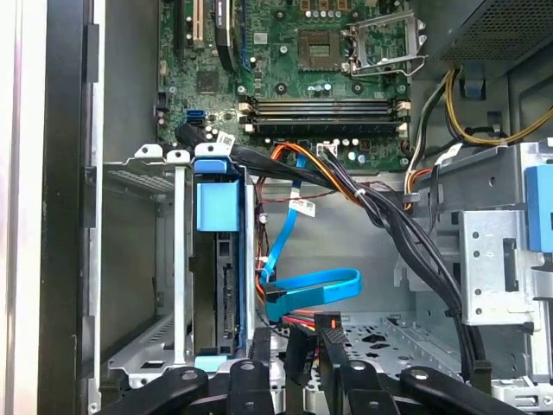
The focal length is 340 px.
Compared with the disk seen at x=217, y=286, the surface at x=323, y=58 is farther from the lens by 14 cm.
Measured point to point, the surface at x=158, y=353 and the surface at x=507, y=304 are 20 cm apart.
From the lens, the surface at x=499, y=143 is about 29 cm away.
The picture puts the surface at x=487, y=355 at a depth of 21 cm.
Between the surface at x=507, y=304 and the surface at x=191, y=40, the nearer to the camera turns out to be the surface at x=507, y=304.
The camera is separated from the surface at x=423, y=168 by 34 cm.
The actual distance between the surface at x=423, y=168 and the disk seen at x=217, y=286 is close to 25 cm.
